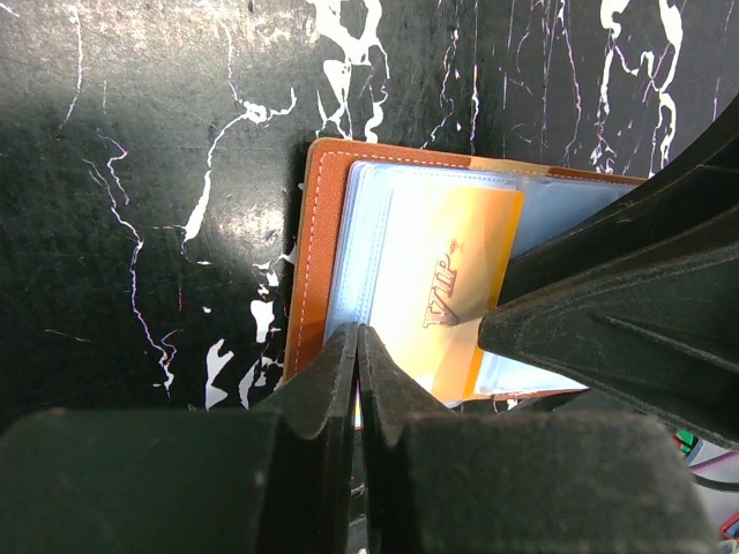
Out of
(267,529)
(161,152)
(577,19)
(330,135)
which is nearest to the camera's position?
(267,529)

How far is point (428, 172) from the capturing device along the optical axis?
0.137m

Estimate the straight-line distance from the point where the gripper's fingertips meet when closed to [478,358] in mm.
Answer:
57

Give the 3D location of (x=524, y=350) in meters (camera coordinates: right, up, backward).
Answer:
(0.053, -0.022, -0.145)

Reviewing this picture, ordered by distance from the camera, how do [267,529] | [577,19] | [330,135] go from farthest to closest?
1. [577,19]
2. [330,135]
3. [267,529]

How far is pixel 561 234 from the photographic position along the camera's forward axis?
162 mm

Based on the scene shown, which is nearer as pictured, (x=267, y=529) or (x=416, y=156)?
(x=267, y=529)

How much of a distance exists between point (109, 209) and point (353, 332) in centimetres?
7.2

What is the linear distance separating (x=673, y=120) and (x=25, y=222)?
27.7 cm

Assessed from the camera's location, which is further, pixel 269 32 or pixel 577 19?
pixel 577 19

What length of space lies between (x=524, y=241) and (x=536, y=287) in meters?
0.018

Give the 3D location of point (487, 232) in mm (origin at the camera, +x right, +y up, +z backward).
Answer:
(44, 17, -155)

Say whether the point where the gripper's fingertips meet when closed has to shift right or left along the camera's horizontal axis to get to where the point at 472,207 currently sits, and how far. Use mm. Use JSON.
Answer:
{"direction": "right", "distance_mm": 39}

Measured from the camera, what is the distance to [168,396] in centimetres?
13.3

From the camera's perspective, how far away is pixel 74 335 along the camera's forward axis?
11.5 centimetres

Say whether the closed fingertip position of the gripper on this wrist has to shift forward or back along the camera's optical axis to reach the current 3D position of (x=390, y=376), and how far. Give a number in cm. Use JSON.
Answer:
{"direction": "back", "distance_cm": 5.2}

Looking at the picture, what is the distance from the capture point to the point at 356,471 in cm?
8.9

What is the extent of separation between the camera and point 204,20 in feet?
0.360

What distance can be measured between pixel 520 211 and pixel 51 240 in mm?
140

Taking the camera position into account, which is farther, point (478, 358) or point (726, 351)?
point (478, 358)

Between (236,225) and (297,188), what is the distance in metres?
0.021

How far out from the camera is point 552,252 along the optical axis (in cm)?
16.2

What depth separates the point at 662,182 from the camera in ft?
0.487

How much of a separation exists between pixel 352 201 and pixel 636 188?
0.341 feet

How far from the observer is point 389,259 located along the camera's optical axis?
14.3cm

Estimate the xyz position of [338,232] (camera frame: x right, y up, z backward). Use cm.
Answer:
(-0.7, 1.4, -13.5)

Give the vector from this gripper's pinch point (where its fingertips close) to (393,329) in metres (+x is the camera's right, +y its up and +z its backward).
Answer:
(0.013, 0.002, -0.005)
